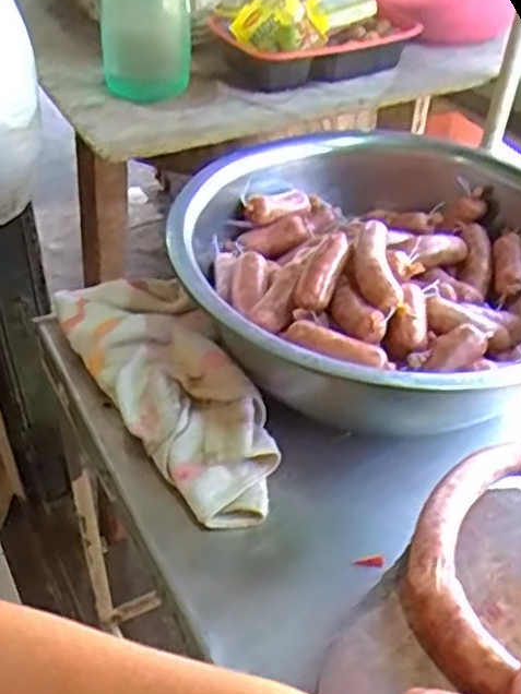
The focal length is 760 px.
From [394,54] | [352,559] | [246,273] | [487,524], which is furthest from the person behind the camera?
[394,54]

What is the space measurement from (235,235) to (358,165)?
0.16 metres

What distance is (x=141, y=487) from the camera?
0.60 meters

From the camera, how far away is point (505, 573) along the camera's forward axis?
438 millimetres

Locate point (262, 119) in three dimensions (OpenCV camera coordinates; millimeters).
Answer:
(1, -227, 800)

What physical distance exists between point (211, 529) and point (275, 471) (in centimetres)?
7.4

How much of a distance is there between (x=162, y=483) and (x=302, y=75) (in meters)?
0.48

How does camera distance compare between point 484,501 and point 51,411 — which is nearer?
point 484,501

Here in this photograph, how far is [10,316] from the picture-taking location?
3.772 feet

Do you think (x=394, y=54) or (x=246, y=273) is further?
(x=394, y=54)

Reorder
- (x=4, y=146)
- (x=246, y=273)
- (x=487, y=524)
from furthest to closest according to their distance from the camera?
(x=4, y=146) → (x=246, y=273) → (x=487, y=524)

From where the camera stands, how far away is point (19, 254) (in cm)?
108.4

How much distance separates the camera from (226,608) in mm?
523

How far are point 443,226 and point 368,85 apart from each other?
0.620ft

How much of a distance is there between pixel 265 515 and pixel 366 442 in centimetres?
12.0

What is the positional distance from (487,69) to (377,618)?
2.393 ft

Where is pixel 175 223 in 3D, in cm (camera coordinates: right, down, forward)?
(-7.7, -11.0, 70.4)

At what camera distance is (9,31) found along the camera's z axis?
0.76 metres

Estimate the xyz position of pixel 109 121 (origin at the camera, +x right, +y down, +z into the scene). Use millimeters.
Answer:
(-146, -216, 763)

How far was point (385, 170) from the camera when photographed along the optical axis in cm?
83.4

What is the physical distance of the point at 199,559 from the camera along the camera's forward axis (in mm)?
545

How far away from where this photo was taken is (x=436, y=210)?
791 millimetres

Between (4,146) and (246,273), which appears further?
(4,146)
